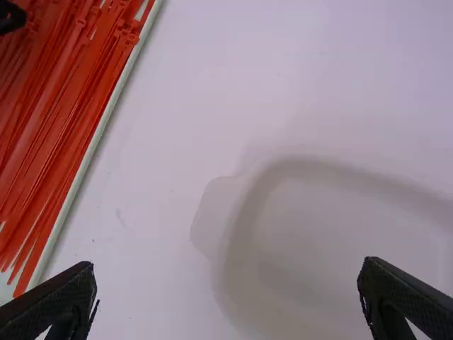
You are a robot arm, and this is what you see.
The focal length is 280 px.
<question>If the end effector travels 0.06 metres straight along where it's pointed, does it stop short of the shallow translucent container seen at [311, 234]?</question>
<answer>Yes.</answer>
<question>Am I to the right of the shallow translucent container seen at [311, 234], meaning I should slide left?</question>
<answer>No.</answer>
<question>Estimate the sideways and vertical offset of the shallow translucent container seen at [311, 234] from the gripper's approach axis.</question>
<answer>Right: 0.068 metres / down: 0.072 metres.</answer>
